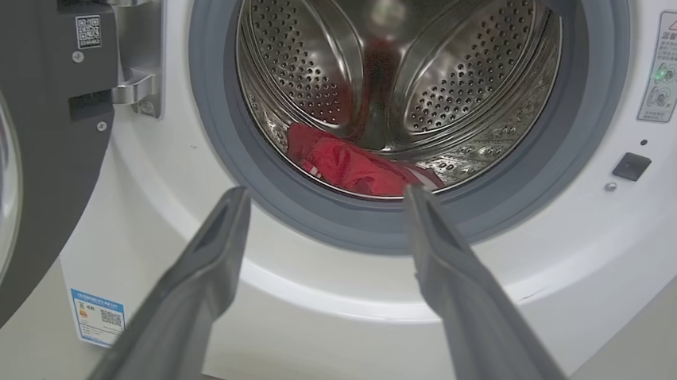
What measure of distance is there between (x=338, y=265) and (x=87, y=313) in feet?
1.114

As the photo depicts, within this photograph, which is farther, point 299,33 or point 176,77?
point 299,33

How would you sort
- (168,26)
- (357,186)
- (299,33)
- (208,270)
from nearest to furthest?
1. (208,270)
2. (168,26)
3. (357,186)
4. (299,33)

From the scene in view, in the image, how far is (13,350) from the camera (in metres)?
0.536

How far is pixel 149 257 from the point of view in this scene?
42.3 centimetres

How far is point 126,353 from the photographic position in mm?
64

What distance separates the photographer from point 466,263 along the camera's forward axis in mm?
77

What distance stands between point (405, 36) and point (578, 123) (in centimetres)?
41.2

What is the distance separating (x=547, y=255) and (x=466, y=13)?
434 mm

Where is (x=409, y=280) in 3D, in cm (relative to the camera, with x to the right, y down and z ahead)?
(7.5, 9.7, 42.5)

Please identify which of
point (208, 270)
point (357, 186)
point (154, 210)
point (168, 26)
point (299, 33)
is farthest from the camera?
point (299, 33)

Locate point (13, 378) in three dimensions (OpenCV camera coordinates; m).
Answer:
(-0.432, 0.252, 0.508)

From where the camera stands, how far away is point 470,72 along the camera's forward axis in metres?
0.687

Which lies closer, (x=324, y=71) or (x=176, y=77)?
(x=176, y=77)

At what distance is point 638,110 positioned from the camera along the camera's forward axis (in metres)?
0.298

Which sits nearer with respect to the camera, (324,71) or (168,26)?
(168,26)

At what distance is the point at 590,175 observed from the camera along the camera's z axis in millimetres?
334

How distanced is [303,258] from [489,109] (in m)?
0.475

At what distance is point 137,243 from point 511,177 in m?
0.385

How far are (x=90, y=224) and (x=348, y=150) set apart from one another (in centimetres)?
31.9

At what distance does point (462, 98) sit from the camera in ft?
2.335

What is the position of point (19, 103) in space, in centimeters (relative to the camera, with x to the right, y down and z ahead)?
(-19.4, -5.2, 22.8)

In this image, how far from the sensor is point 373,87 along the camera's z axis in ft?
2.314
